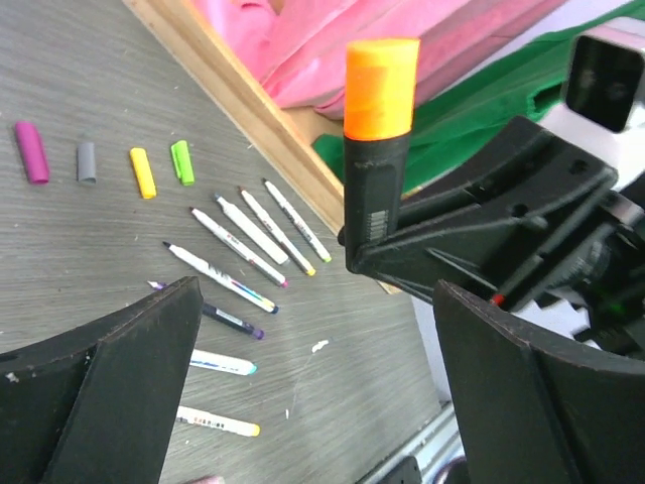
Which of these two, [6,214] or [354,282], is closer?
[6,214]

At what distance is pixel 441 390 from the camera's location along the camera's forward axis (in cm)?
66.7

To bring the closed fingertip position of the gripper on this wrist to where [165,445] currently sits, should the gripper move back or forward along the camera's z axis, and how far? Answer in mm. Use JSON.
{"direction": "back", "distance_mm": 33}

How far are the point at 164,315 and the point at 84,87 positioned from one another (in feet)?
0.97

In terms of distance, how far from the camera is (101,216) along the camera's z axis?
11.74 inches

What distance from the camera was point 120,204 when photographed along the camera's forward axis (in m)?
0.31

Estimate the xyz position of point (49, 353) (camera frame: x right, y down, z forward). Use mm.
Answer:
(-54, 22, 77)

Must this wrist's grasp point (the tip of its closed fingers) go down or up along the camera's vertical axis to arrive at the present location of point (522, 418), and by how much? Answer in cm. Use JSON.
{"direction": "down", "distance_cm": 2.1}

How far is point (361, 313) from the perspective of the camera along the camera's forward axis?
0.54 meters

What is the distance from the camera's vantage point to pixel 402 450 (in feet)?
1.69

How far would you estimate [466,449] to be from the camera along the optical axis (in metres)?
0.12

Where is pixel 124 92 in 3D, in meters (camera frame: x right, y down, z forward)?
(-0.177, -0.135, 0.350)

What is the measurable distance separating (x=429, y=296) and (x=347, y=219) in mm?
65

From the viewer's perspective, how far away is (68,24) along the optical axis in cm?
32.7

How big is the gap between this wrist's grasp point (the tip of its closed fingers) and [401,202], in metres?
0.06

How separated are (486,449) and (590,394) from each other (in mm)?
49

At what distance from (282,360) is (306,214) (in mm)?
194

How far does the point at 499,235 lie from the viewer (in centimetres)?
19.1

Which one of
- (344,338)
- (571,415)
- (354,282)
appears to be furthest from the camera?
(354,282)

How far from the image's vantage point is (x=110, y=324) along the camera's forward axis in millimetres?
97

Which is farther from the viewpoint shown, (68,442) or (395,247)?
(395,247)

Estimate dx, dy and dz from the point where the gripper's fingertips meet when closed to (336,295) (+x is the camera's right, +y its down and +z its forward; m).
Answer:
(0.019, 0.051, 0.361)

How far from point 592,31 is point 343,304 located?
389 mm

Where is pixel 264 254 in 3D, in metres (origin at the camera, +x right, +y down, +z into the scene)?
(-0.063, 0.012, 0.429)

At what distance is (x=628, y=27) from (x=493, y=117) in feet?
0.70

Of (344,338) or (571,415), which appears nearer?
(571,415)

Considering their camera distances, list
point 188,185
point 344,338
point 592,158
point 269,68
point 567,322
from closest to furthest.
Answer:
point 592,158, point 188,185, point 269,68, point 344,338, point 567,322
